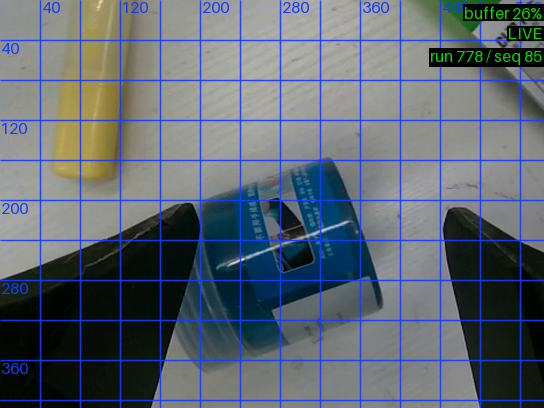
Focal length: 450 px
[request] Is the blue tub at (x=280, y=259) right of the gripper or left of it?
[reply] left
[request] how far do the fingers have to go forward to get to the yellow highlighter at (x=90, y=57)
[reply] 6.9 cm
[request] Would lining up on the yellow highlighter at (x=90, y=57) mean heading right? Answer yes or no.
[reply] no
